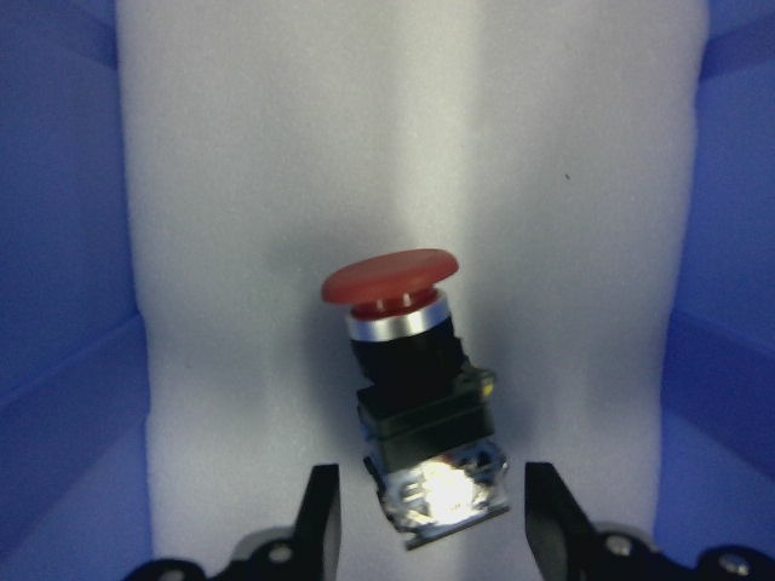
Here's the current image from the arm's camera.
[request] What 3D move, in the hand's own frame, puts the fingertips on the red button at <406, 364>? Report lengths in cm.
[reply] left 0.7 cm; up 3.7 cm; back 0.0 cm
